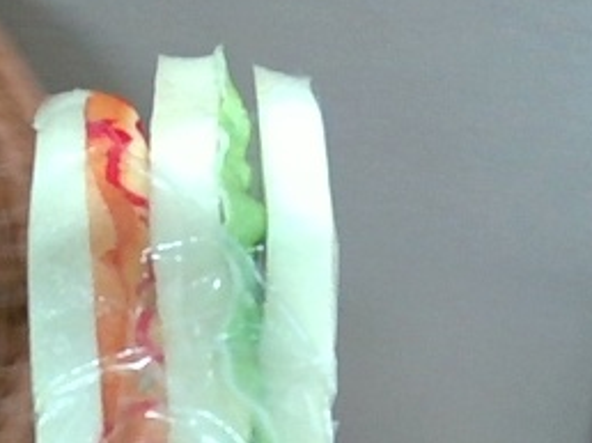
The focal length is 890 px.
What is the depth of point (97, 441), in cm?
12.8
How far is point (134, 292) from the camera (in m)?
0.134
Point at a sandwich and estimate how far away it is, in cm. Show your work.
Location: (177, 288)
Edges: (38, 435), (332, 429)
Size in the image = √((332 - 38)² + (435 - 429)²) = 294 px
Physical size ≈ 4.3 cm
Distance from the camera = focal length × physical size / size in the image = 890 × 4.3 / 294 = 13.0 cm
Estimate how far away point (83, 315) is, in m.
0.133
